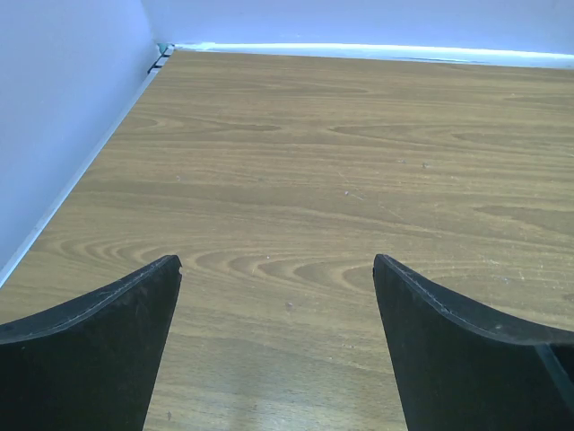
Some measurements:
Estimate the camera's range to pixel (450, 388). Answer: 7.9cm.
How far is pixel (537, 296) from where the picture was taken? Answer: 24.1cm.
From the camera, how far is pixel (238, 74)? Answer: 43.4cm.
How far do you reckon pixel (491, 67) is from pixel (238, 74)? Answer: 30.7cm.
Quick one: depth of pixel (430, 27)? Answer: 44.4cm.
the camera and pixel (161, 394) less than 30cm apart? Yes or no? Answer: Yes.
